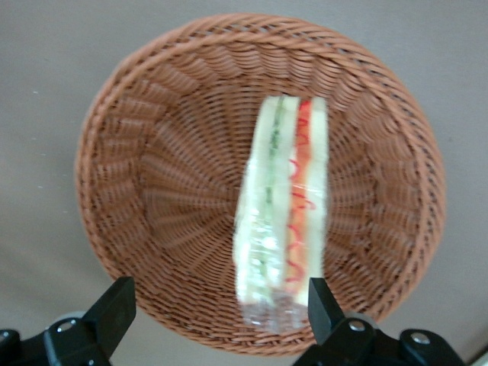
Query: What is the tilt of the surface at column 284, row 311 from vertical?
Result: ~68 deg.
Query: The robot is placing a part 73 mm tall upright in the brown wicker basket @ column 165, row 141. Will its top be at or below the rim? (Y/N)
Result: N.
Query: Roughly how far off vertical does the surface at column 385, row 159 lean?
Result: ~29 deg.
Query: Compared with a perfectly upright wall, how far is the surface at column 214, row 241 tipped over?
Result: ~86 deg.
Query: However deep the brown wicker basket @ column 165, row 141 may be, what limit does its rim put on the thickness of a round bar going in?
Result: ~269 mm.
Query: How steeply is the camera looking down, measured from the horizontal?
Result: ~70 deg.
